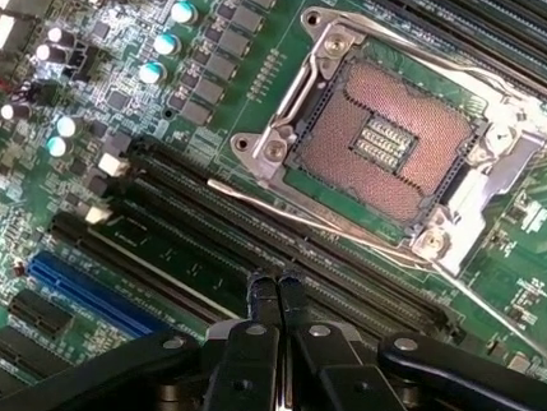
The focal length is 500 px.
Someone directly in front of the camera, looking back at it, wants to face the ram. Should they turn right or left? Answer: right
If tape were laid horizontally from the left edge of the picture, which would it reach using less tape, the empty processor socket or the ram? Answer: the ram
If the robot was trying to centre the empty processor socket, did its aim overshoot to the right? Answer: no
Cutting away the image from the bottom up, is the ram gone before the empty processor socket? Answer: yes
